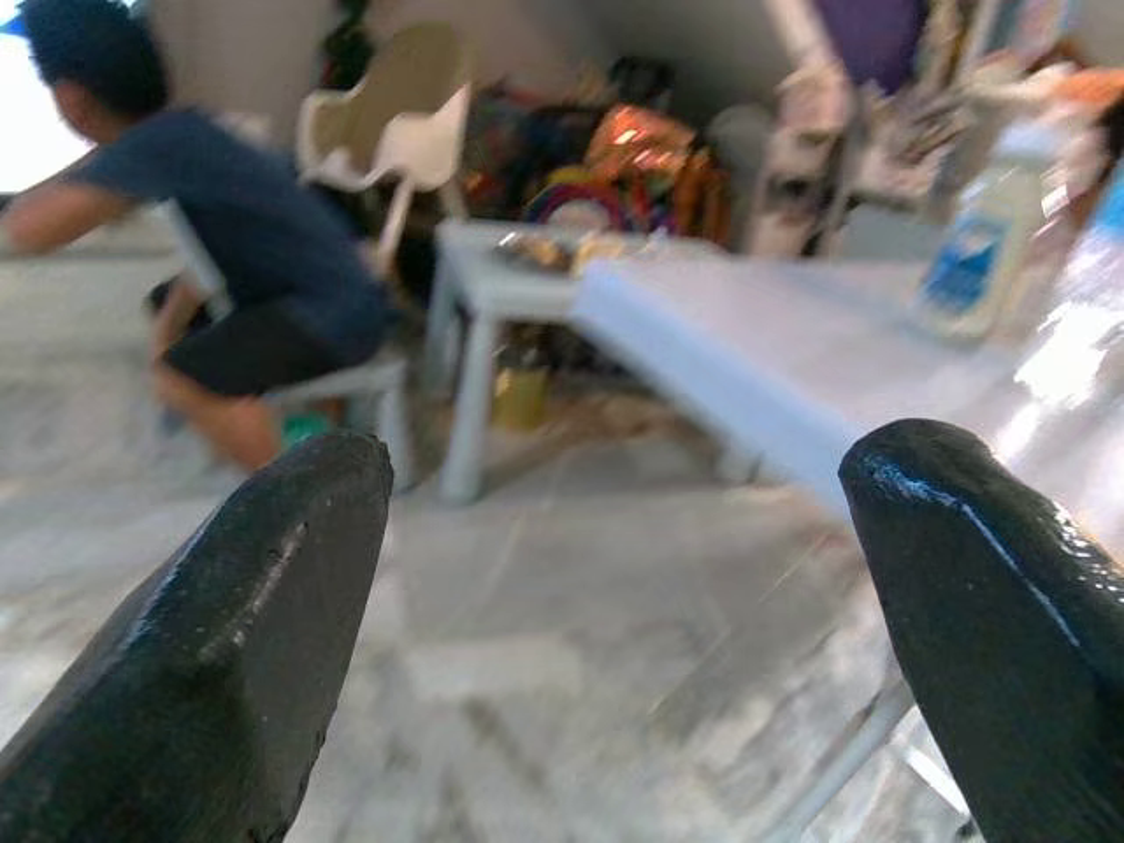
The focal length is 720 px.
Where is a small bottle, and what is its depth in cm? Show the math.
Pixel: (973, 276)
Opposite edges: (958, 215), (1027, 246)
Apparent span = sqrt((1027 - 958)**2 + (246 - 215)**2) = 76 px
Actual span ~ 4.6 cm
Depth = focal length * actual span / apparent span = 720 * 4.6 / 76 = 43.6 cm
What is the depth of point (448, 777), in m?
0.935
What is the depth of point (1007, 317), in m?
0.518
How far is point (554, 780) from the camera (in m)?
0.955
